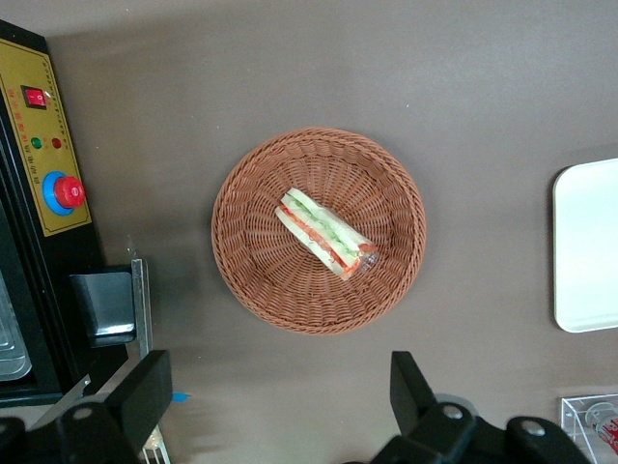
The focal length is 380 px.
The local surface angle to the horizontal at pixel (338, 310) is 55°.
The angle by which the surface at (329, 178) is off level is 3°.
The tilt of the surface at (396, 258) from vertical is 32°.
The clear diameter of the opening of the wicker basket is 27 cm.
